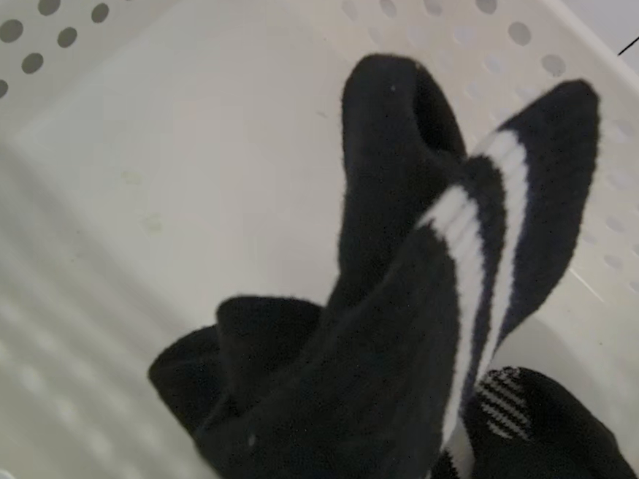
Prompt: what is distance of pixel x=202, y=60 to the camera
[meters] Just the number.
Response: 0.21

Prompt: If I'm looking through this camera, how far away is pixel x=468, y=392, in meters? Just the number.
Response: 0.08

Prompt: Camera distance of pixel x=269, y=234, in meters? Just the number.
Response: 0.20

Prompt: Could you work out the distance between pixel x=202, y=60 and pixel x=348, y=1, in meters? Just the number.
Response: 0.07

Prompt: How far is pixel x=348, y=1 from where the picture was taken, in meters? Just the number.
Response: 0.20

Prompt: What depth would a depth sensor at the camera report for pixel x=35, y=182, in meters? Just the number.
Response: 0.18

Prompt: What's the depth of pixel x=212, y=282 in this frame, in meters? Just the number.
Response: 0.19

